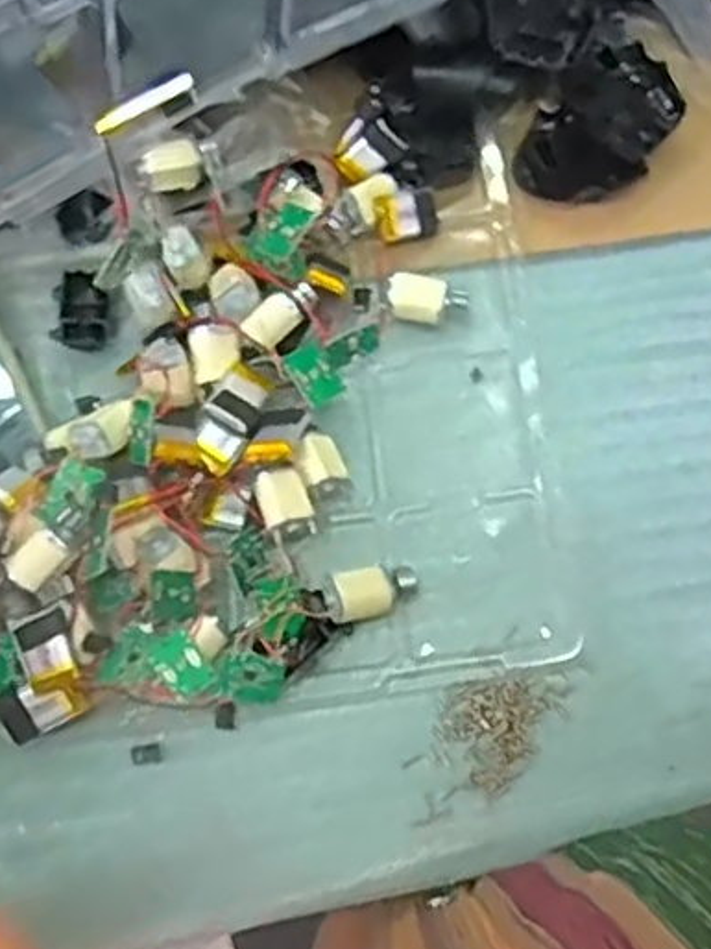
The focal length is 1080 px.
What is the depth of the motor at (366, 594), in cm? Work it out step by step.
Endpoints: (325, 602), (418, 584)
Real size ~ 3.9 cm
Size in the image = sqrt((418 - 325)**2 + (602 - 584)**2) = 95 px
Depth = focal length * real size / size in the image = 1080 * 3.9 / 95 = 44.3 cm
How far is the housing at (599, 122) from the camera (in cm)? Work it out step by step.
Endpoints: (643, 45), (541, 199)
Real size ~ 8.8 cm
Size in the image = sqrt((643 - 541)**2 + (199 - 45)**2) = 185 px
Depth = focal length * real size / size in the image = 1080 * 8.8 / 185 = 51.4 cm
